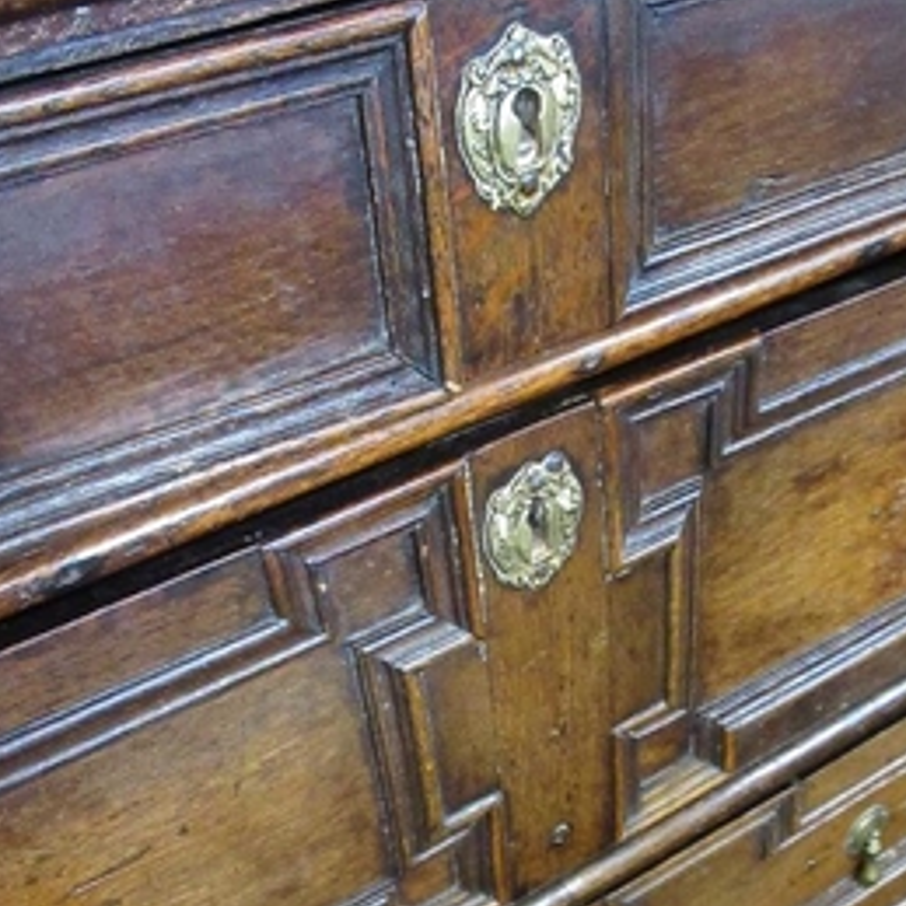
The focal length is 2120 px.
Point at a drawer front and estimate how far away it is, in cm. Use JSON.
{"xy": [418, 722], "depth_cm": 84.6}
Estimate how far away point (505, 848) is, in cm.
93.3
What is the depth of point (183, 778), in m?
0.80
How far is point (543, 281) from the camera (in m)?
0.76
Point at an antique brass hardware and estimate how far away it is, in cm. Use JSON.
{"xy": [519, 120], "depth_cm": 71.3}
